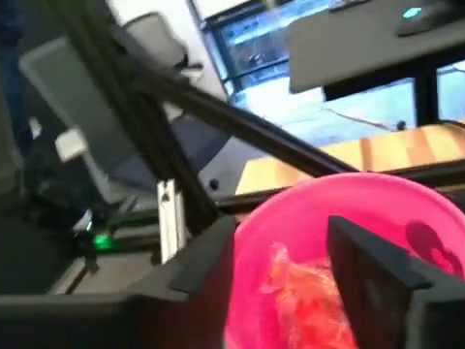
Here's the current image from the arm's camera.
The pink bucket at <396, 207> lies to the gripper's right.
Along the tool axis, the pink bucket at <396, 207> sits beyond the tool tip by 9.5 cm.
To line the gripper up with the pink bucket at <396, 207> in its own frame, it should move 8.4 cm to the right and 3.9 cm down.
